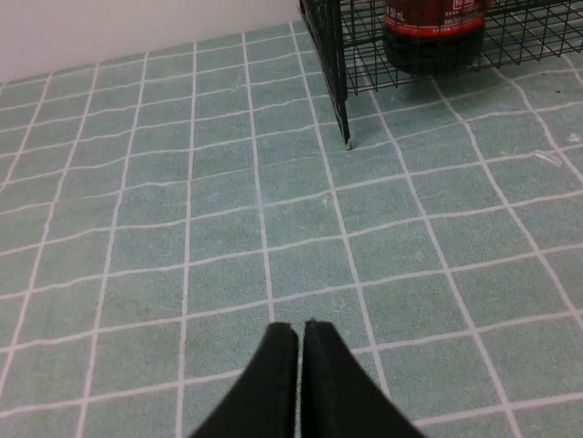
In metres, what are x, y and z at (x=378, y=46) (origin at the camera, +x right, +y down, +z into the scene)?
(0.075, -0.149, 0.477)

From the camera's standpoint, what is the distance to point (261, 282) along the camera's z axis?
30.6 cm

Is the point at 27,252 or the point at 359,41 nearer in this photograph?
the point at 27,252

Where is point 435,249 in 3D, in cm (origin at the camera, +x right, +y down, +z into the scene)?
(8.0, 1.7, 30.5)

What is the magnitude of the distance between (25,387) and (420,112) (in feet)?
1.007

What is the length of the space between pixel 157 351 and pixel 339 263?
4.26 inches

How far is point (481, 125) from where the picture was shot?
38.0cm

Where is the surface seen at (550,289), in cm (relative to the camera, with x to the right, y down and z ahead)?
(12.9, 3.5, 27.5)

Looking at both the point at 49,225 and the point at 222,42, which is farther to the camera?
the point at 222,42

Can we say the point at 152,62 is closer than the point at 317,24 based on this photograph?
No

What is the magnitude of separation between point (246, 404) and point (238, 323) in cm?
20.8

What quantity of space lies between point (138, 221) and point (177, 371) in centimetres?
12.5

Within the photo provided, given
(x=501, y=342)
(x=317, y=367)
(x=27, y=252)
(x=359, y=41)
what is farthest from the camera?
(x=359, y=41)

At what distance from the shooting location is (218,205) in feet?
1.183

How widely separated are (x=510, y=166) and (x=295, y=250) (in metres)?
0.146

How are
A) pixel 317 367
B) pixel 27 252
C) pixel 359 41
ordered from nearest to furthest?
pixel 317 367 → pixel 27 252 → pixel 359 41

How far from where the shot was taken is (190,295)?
1.004ft

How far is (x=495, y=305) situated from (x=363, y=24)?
31.8 centimetres

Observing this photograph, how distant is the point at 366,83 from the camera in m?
0.442

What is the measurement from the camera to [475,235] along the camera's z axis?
30.8cm

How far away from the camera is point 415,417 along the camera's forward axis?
9.34 inches

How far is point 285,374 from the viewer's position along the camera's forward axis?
91 millimetres

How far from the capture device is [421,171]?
0.354 m
